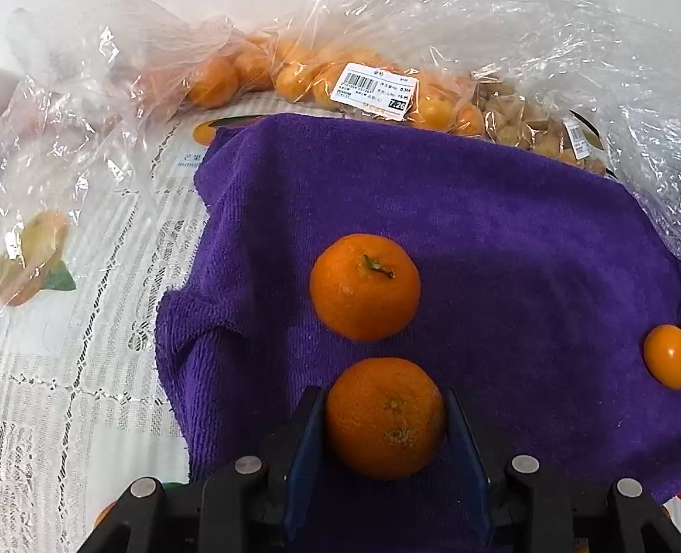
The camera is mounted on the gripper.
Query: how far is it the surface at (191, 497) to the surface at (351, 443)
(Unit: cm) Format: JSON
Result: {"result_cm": 5.0}
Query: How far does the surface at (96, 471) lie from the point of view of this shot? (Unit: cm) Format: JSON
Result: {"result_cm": 10.3}
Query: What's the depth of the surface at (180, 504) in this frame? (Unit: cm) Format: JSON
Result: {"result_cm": 6.5}
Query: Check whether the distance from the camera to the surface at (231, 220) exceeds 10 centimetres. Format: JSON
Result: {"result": true}
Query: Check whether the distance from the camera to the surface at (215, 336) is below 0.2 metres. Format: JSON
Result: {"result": true}
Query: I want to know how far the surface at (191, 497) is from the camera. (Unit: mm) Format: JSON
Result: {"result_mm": 68}
